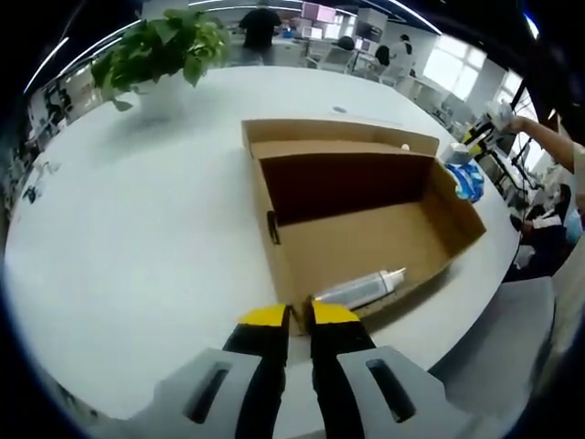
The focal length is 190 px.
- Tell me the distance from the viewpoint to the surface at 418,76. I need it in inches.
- 121.1 in, roughly.
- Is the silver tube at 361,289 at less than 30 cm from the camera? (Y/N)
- Y
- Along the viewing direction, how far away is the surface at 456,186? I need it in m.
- 0.229 m from the camera.
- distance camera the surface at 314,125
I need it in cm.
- 32.7 cm.
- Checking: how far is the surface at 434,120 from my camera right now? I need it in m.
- Estimated at 0.751 m.
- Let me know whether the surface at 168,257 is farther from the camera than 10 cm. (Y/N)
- Y
